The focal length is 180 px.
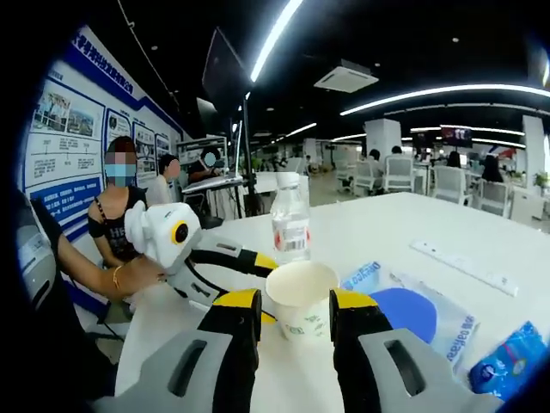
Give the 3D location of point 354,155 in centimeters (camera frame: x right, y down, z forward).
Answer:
(177.4, -157.3, 493.6)

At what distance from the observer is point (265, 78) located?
9.788 feet

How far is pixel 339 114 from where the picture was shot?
4653 millimetres

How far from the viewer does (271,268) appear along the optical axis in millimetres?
216

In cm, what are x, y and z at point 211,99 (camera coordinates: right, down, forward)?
(-53.0, -71.7, 94.4)

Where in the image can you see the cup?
(301, 297)

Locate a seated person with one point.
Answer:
(117, 224)

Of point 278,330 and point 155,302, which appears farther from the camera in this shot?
point 155,302

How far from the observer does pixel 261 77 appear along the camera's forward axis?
289.4cm

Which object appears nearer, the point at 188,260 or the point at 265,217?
the point at 188,260

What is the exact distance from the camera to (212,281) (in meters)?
0.294

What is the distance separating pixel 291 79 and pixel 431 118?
12.840 feet

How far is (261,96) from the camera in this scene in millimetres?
3820

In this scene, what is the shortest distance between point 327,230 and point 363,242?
4.85 inches

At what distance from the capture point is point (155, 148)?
8.306 ft

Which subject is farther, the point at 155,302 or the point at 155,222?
the point at 155,302

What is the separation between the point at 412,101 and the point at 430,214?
472.2 cm

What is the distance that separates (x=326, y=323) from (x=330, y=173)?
16.976 ft

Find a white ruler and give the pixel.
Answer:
(464, 261)

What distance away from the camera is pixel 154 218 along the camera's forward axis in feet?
0.490
